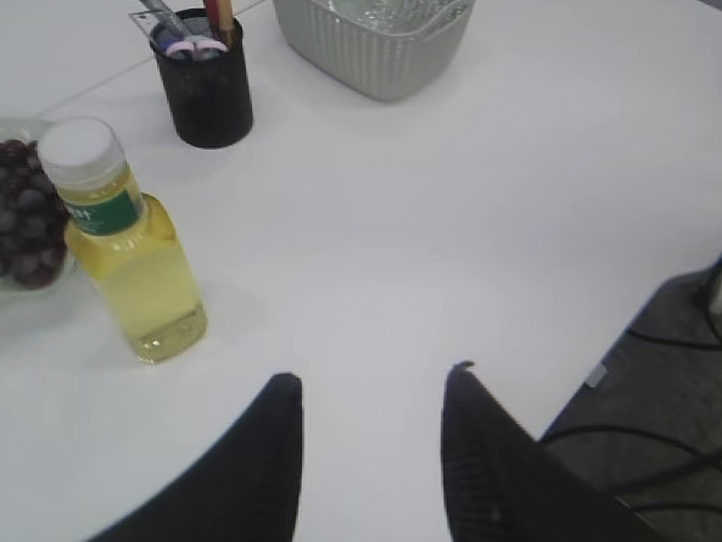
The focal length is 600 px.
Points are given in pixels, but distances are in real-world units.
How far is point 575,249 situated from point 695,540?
849 millimetres

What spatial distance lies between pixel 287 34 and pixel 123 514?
50.9 cm

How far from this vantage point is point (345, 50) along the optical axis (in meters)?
0.619

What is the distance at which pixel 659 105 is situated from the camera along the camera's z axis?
2.078 feet

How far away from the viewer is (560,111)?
62.6cm

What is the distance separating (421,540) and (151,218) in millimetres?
270

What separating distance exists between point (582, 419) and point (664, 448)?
158 millimetres

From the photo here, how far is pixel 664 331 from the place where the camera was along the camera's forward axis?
50.82 inches

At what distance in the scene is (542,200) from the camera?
0.560 m

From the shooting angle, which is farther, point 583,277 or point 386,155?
point 386,155

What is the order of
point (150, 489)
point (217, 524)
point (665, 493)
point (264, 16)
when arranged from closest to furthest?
point (217, 524), point (150, 489), point (264, 16), point (665, 493)

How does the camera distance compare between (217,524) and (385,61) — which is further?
(385,61)

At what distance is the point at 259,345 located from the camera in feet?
1.560

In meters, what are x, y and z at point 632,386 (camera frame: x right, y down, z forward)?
(0.549, 0.234, 1.225)

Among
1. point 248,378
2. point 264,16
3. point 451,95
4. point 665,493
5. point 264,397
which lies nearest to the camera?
point 264,397

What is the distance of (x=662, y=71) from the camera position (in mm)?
663

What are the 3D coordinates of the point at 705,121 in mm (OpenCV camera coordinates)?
(356, -155, 620)

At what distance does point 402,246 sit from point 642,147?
27.3 cm

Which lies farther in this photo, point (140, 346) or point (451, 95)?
point (451, 95)

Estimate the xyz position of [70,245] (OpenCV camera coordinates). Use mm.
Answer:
(-179, -16, 371)

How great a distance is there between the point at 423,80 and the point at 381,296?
26.6 cm

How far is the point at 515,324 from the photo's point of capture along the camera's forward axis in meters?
0.488

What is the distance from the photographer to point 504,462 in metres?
0.085
